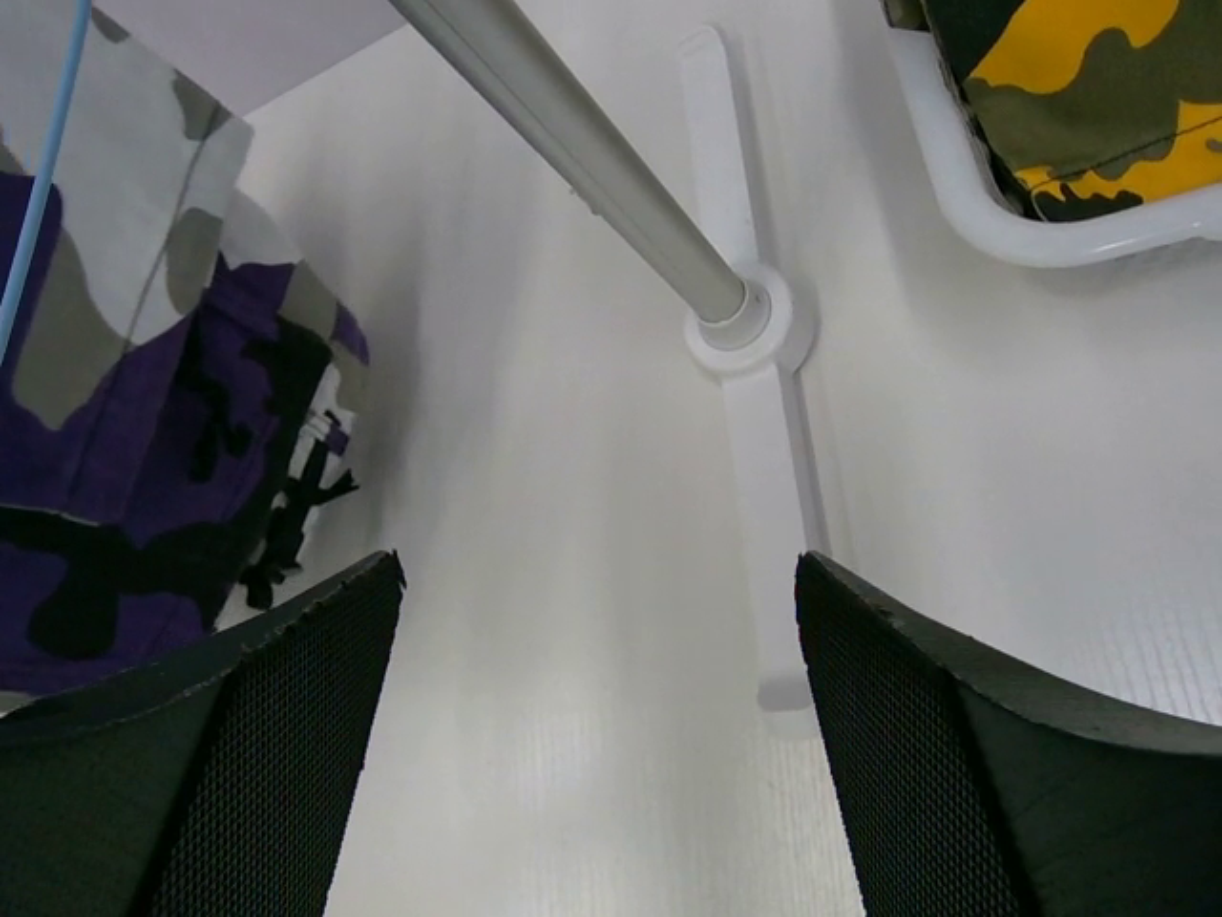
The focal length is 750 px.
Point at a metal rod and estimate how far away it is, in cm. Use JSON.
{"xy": [489, 39], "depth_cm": 19.1}
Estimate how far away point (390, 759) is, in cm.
41.0
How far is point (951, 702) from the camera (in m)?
0.08
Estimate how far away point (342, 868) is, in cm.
40.6
